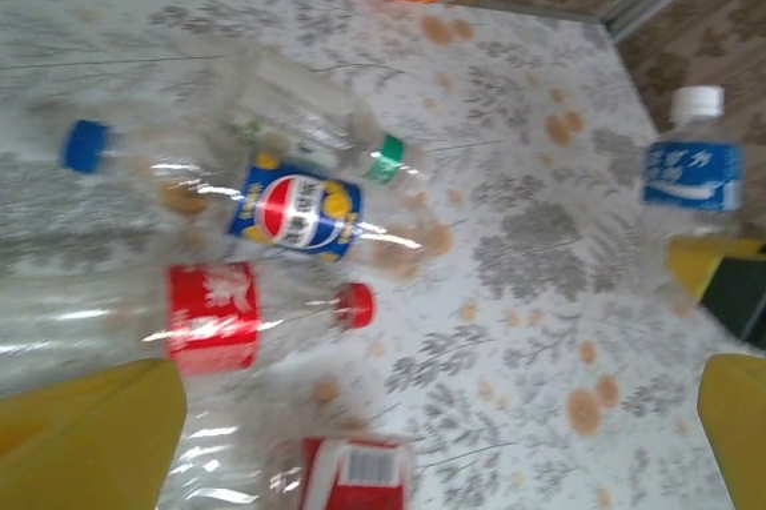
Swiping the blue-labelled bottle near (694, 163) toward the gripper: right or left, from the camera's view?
left
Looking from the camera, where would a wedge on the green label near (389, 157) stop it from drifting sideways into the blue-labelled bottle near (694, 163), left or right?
right
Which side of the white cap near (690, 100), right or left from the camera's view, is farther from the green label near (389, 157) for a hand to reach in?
right
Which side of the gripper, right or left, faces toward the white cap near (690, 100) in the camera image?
right
